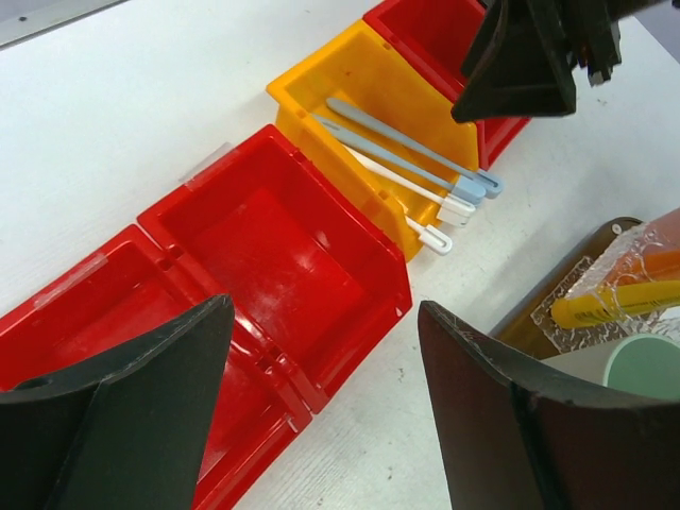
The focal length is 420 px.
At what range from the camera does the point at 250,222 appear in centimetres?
36.4

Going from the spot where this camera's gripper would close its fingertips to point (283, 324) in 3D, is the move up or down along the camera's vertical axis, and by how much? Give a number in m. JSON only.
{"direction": "down", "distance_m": 0.036}

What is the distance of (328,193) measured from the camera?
307mm

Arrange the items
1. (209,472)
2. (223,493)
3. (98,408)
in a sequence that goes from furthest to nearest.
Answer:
1. (209,472)
2. (223,493)
3. (98,408)

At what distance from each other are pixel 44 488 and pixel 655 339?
12.17 inches

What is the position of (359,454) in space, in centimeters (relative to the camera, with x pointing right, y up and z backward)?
(1.8, -15.8, -33.8)

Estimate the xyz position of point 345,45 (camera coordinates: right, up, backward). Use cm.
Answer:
(0.7, 18.4, -35.5)

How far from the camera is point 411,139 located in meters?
0.396

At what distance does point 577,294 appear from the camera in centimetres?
32.9

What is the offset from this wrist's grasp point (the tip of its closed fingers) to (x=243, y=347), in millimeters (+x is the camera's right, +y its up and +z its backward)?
(-54, -39, -115)

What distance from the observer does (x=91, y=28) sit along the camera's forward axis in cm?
38.0

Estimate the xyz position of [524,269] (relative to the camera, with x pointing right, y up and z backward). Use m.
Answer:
(0.193, -0.010, -0.430)

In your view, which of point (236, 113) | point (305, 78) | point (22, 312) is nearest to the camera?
point (22, 312)

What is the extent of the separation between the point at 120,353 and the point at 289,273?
270 millimetres

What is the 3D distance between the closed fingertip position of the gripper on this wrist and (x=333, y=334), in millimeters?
210

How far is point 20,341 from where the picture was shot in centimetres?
24.7

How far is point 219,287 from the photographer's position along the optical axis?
26.7 cm

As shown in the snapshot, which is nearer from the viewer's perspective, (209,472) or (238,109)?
(209,472)

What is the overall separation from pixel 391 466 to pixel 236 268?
208 millimetres

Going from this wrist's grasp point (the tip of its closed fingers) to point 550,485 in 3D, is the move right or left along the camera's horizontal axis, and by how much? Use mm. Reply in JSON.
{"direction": "right", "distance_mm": 36}

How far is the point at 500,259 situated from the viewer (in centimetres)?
42.6

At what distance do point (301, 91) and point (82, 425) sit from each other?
33.4 cm

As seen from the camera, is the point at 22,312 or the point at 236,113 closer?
the point at 22,312

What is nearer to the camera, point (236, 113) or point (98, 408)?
point (98, 408)

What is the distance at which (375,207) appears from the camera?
1.078 feet

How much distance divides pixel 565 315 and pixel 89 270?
37.2 centimetres

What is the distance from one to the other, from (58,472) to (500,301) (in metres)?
0.405
